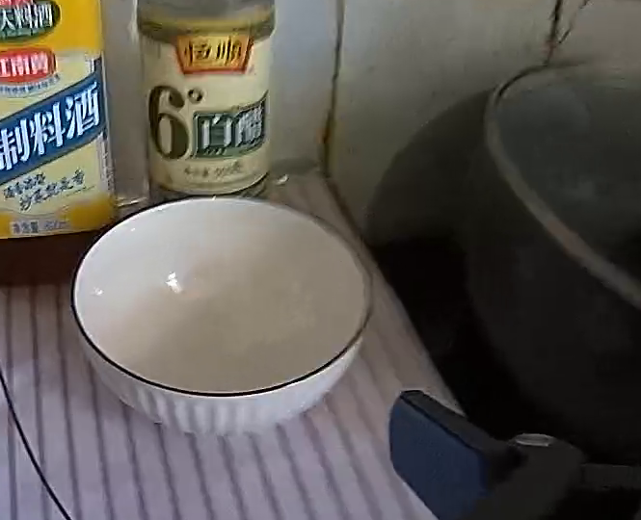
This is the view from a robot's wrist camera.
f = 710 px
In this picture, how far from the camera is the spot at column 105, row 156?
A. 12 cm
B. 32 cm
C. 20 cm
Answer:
B. 32 cm
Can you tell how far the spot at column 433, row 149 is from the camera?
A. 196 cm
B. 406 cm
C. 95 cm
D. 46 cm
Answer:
D. 46 cm
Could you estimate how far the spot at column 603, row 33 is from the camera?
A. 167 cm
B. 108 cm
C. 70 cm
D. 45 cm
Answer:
D. 45 cm
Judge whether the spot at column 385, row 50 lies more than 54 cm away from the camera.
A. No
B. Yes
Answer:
A. No
